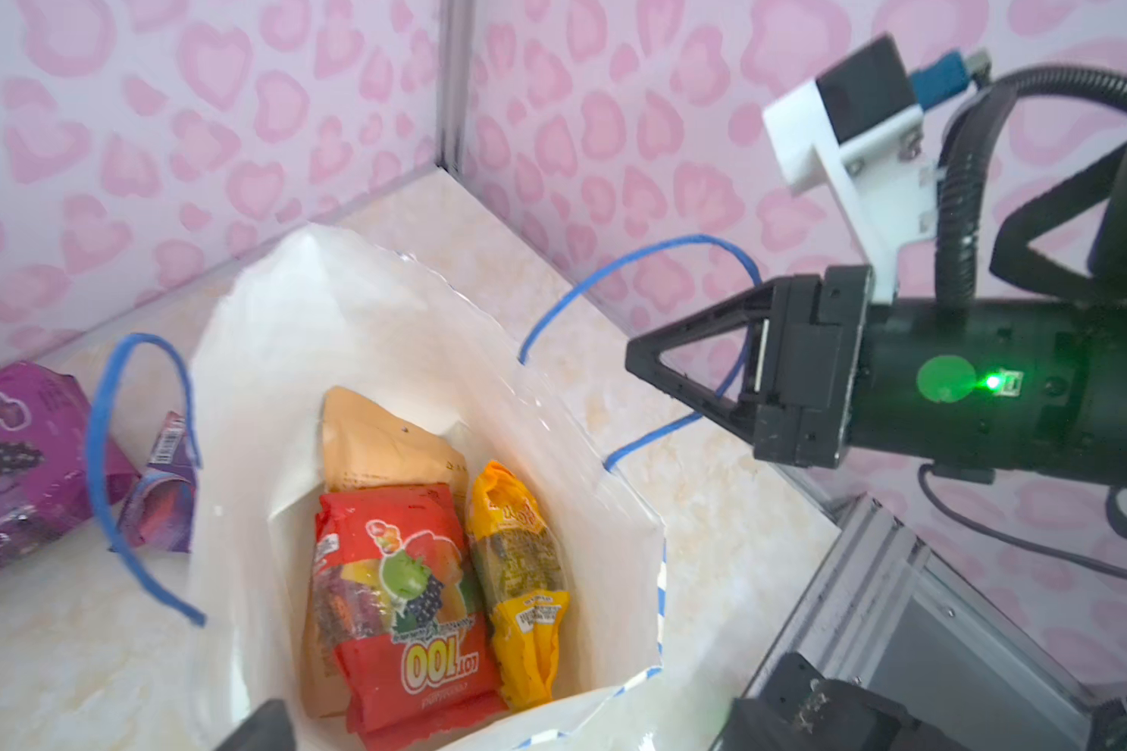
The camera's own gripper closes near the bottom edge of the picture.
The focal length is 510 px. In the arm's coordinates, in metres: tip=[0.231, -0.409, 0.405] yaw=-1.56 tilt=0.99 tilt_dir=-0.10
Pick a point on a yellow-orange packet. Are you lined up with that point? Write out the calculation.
Yellow-orange packet: pixel (516, 582)
Where the gripper would land if it went straight down: (426, 745)
Error right in the picture ≈ 0.057 m
Error up in the picture ≈ 0.097 m
Picture right, in the arm's axes = (cos(yaw), sin(yaw)) = (cos(-1.56), sin(-1.56)) = (0.011, -1.000)
Picture up, in the arm's axes = (-sin(yaw), cos(yaw)) = (1.000, 0.011)
Move = error right × picture right + error up × picture up = 0.057 × (0.011, -1.000) + 0.097 × (1.000, 0.011) = (0.098, -0.056) m
Goal = tip + move = (0.231, -0.409) + (0.098, -0.056) = (0.329, -0.465) m
Length of the move = √(0.098² + (-0.056)²) = 0.113 m
Lined up (within 0.02 m)? 0.113 ≥ 0.02, so no
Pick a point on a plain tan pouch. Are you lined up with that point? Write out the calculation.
Plain tan pouch: pixel (380, 447)
Where the gripper would land if it went straight down: (426, 745)
Error right in the picture ≈ -0.055 m
Error up in the picture ≈ 0.210 m
Picture right, in the arm's axes = (cos(yaw), sin(yaw)) = (cos(-1.56), sin(-1.56)) = (0.011, -1.000)
Picture up, in the arm's axes = (-sin(yaw), cos(yaw)) = (1.000, 0.011)
Move = error right × picture right + error up × picture up = -0.055 × (0.011, -1.000) + 0.210 × (1.000, 0.011) = (0.209, 0.057) m
Goal = tip + move = (0.231, -0.409) + (0.209, 0.057) = (0.440, -0.352) m
Length of the move = √(0.209² + 0.057²) = 0.217 m
Lined up (within 0.02 m)? 0.217 ≥ 0.02, so no
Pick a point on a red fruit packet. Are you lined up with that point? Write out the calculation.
Red fruit packet: pixel (402, 605)
Where the gripper would land if it went straight down: (426, 745)
Error right in the picture ≈ -0.024 m
Error up in the picture ≈ 0.082 m
Picture right, in the arm's axes = (cos(yaw), sin(yaw)) = (cos(-1.56), sin(-1.56)) = (0.011, -1.000)
Picture up, in the arm's axes = (-sin(yaw), cos(yaw)) = (1.000, 0.011)
Move = error right × picture right + error up × picture up = -0.024 × (0.011, -1.000) + 0.082 × (1.000, 0.011) = (0.082, 0.025) m
Goal = tip + move = (0.231, -0.409) + (0.082, 0.025) = (0.313, -0.384) m
Length of the move = √(0.082² + 0.025²) = 0.086 m
Lined up (within 0.02 m)? 0.086 ≥ 0.02, so no
